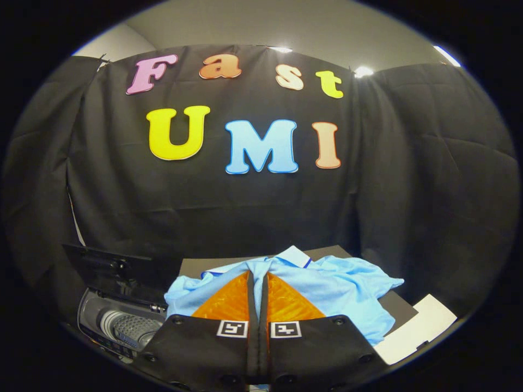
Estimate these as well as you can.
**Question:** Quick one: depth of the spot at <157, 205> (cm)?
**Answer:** ~74.7cm

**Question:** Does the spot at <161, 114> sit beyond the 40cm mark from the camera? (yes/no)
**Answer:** yes

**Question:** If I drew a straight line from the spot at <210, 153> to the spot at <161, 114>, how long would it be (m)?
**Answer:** ~0.351m

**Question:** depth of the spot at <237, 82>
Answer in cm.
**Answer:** ~74.6cm

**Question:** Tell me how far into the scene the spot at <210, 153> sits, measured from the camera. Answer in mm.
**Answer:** ~781mm

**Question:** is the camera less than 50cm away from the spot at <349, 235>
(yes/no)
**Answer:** no

